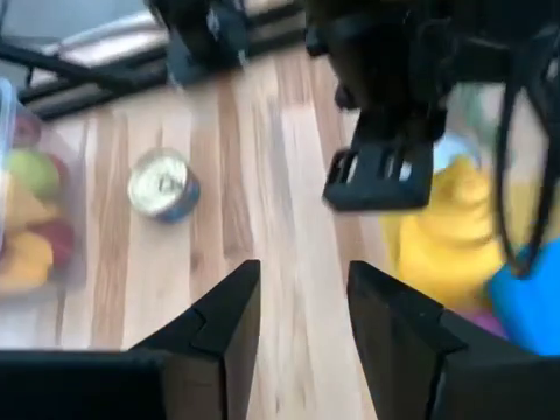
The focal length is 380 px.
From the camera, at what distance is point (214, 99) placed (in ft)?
1.765

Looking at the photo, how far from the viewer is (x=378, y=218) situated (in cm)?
41.1

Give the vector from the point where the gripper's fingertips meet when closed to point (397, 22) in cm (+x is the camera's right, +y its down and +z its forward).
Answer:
(5.0, -11.0, 7.6)

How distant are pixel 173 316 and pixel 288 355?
0.142 m

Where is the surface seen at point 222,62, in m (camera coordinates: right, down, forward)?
(-0.083, -0.211, 0.541)

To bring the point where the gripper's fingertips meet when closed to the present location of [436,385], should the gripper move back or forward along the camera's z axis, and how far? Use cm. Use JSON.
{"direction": "back", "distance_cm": 4.8}

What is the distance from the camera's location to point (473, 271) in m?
0.286

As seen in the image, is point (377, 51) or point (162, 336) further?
point (377, 51)

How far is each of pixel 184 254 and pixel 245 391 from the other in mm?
393

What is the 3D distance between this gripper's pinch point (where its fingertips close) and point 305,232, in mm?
319

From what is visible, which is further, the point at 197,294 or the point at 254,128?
the point at 254,128

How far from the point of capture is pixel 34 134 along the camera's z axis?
1.564 ft

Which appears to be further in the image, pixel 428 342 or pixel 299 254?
pixel 299 254

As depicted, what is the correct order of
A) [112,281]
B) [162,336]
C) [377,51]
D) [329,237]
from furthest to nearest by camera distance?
[112,281]
[329,237]
[377,51]
[162,336]

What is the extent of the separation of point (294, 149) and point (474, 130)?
201 mm

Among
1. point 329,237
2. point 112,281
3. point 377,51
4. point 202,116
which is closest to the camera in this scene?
point 377,51

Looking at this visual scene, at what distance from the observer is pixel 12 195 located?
15.96 inches

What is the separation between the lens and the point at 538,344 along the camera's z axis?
28.6 cm

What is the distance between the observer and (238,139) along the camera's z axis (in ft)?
1.642

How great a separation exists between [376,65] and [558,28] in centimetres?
8.0

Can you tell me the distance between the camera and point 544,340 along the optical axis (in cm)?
28.6

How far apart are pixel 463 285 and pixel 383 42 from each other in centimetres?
19.7

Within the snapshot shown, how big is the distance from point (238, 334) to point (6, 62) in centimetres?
60.0

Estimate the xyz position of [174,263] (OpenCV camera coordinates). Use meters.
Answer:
(-0.128, 0.064, 0.457)

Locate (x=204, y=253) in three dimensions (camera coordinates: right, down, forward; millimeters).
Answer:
(-90, 52, 451)

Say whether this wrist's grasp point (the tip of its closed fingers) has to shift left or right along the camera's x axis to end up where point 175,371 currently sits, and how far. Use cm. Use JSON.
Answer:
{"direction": "left", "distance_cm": 1.8}

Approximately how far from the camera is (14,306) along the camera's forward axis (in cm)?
49.2
